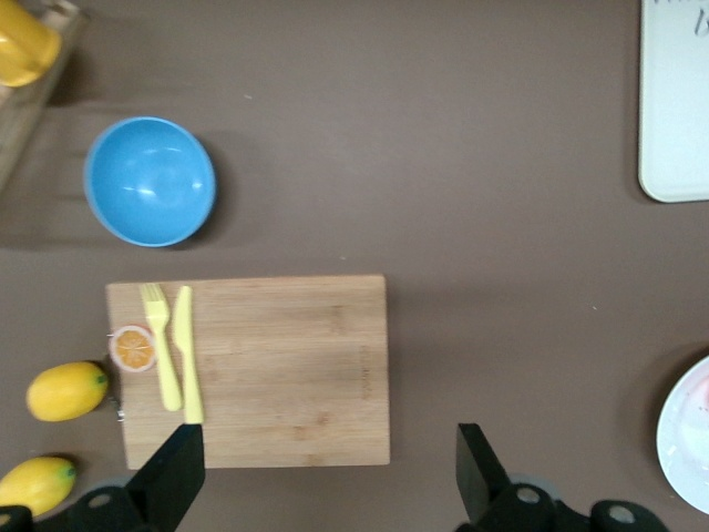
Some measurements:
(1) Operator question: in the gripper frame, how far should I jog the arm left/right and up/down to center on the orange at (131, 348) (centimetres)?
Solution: You'd move 26.0 cm to the left and 6.0 cm down.
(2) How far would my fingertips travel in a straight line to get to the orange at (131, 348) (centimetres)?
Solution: Something like 43.1 cm.
